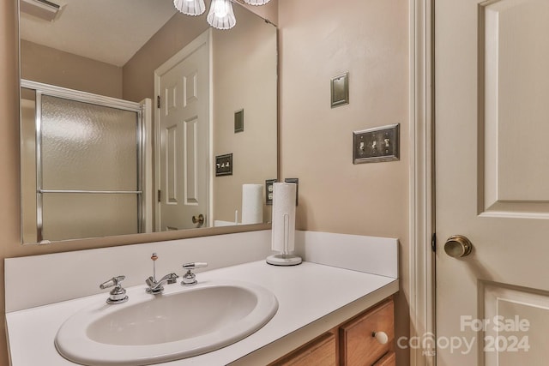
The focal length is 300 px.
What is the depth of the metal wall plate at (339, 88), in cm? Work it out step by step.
Endpoints: (339, 75), (339, 106)
Physical size ≈ 12.0 cm
Apparent size = 106 − 75 = 31 px
Distance = focal length × physical size ÷ apparent size = 300 × 12.0 ÷ 31 = 116.1 cm
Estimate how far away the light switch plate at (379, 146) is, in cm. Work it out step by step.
Endpoints: (352, 143), (399, 143)
Physical size ≈ 16.7 cm
Apparent size = 399 − 352 = 47 px
Distance = focal length × physical size ÷ apparent size = 300 × 16.7 ÷ 47 = 106.6 cm
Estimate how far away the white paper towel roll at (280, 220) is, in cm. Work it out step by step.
Endpoints: (285, 182), (282, 253)
Physical size ≈ 28.6 cm
Apparent size = √((285 − 282)² + (253 − 182)²) = 71 px
Distance = focal length × physical size ÷ apparent size = 300 × 28.6 ÷ 71 = 120.8 cm
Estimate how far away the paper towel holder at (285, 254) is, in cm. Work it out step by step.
Endpoints: (284, 214), (284, 266)
Physical size ≈ 20.8 cm
Apparent size = 266 − 214 = 52 px
Distance = focal length × physical size ÷ apparent size = 300 × 20.8 ÷ 52 = 120.0 cm
